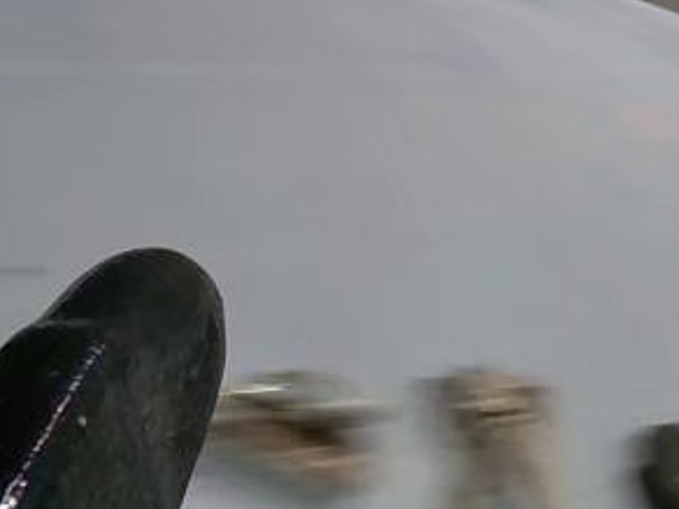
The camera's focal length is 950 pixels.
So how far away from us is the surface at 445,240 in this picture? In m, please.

~0.274 metres

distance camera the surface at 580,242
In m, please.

~0.304 metres

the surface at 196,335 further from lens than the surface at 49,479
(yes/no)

yes

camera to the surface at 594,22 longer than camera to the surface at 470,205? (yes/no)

yes

